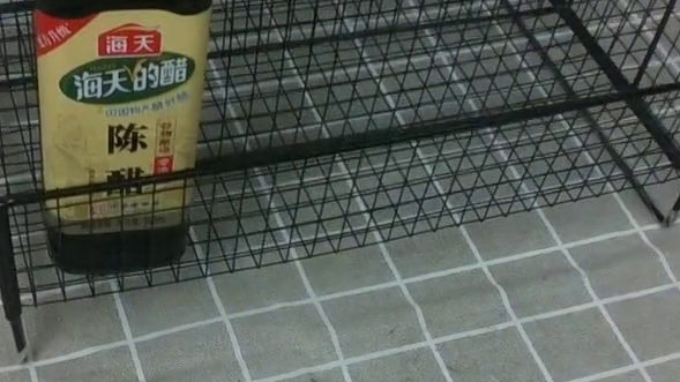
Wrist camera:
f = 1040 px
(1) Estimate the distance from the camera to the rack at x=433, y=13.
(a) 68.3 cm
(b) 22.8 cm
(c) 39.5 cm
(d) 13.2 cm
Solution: (a)
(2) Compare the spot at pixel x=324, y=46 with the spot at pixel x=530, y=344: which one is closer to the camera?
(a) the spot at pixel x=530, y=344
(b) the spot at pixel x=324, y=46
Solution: (a)
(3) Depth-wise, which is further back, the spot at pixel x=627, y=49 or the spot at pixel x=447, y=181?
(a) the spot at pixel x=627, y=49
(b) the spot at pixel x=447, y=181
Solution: (a)
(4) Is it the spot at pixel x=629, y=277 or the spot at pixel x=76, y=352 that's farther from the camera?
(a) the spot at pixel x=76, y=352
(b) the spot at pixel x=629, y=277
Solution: (b)
